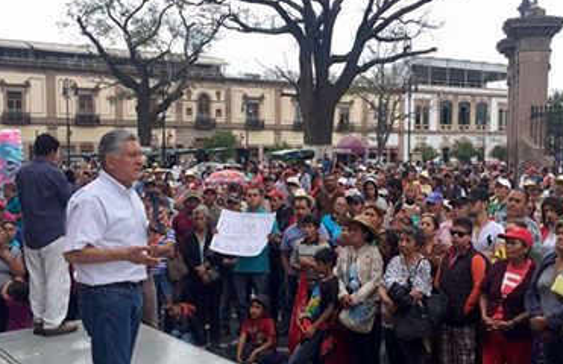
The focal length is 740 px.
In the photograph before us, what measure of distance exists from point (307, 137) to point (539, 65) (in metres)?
9.55

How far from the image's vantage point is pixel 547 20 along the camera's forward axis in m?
16.3

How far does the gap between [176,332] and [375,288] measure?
306 centimetres

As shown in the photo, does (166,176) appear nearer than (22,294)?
No

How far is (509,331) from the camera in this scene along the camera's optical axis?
531 centimetres

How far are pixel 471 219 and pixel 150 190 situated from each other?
20.2 feet

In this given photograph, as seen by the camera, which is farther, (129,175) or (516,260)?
(516,260)

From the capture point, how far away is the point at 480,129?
2709 inches

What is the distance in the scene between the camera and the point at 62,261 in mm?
6042

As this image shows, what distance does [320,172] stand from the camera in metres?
17.9

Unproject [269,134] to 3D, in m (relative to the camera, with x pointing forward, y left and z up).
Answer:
(66.74, 1.05, 4.27)

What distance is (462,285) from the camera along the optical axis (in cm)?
578

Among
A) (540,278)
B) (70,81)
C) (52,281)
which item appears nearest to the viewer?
(540,278)

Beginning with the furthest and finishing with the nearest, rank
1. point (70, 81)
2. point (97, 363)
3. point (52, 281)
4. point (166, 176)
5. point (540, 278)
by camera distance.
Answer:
point (70, 81) → point (166, 176) → point (52, 281) → point (540, 278) → point (97, 363)

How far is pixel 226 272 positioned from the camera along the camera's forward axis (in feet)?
27.0

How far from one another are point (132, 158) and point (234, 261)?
4422 mm

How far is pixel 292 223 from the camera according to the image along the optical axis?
8.70 metres

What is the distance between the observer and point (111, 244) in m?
3.57

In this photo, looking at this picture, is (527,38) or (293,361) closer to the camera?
(293,361)

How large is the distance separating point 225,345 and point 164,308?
2.57 ft

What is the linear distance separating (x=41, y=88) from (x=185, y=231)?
52584 millimetres

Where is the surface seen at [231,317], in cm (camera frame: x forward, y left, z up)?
(943, 64, -174)

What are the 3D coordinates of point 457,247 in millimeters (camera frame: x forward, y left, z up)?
(5926, -1444, -540)
